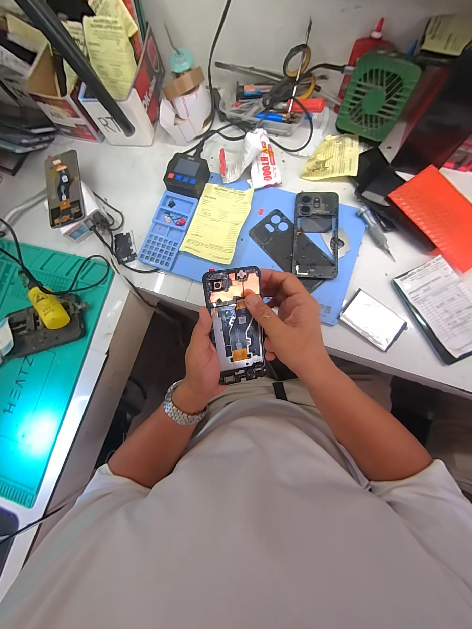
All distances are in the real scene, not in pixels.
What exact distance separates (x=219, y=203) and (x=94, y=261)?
0.901ft

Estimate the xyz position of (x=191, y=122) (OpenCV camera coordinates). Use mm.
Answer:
(-90, -385, 454)

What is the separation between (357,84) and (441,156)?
18.6 cm

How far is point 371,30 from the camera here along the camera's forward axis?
1.162 ft

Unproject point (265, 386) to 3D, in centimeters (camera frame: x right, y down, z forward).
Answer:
(7.1, 17.2, 53.7)

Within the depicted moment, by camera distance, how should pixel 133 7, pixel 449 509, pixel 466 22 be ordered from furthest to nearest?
pixel 133 7 > pixel 466 22 > pixel 449 509

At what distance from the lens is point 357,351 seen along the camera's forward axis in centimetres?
37.9

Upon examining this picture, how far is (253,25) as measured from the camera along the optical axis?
409 millimetres

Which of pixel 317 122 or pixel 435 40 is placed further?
pixel 317 122

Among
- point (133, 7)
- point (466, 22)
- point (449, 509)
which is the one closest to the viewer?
point (449, 509)

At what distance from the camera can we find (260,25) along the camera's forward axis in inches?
16.01

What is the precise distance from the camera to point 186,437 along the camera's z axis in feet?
1.209

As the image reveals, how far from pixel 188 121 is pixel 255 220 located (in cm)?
23.6

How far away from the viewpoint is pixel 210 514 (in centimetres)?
22.1

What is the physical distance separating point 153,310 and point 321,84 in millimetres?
574

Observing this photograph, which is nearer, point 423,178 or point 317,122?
point 423,178

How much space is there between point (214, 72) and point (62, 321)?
570 millimetres

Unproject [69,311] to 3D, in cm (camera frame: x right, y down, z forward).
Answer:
(-30.3, -0.5, 41.3)

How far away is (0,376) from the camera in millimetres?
428

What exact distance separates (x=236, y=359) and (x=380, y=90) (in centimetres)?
48.7

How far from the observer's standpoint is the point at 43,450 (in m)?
0.394

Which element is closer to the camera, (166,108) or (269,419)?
(269,419)

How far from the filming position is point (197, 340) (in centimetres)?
27.9
